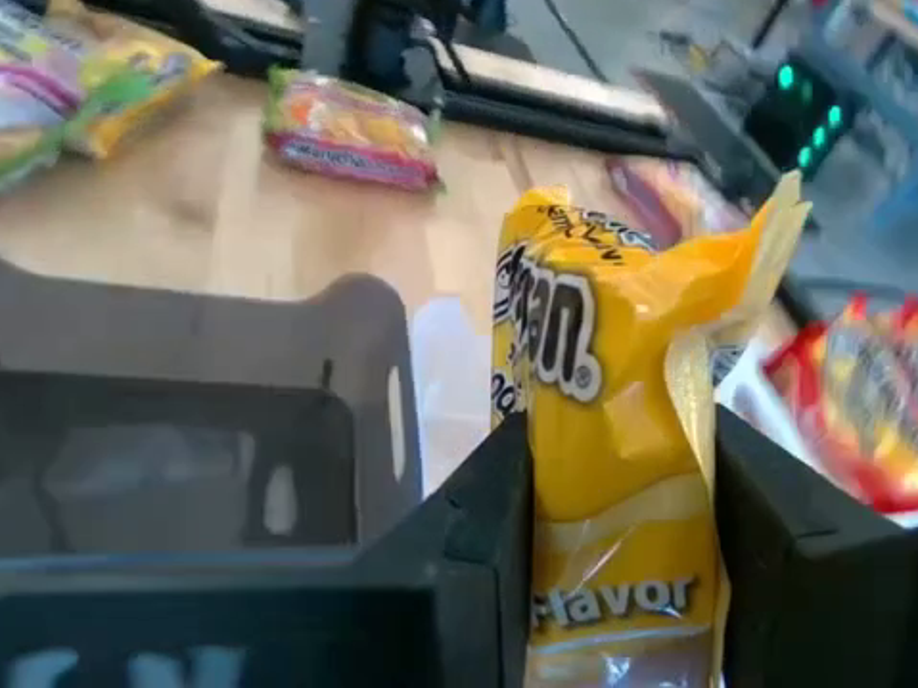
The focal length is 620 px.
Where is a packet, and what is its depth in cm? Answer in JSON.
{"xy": [342, 131], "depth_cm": 45.6}
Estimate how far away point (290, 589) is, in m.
0.035
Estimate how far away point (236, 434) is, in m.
0.299
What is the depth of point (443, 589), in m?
0.038
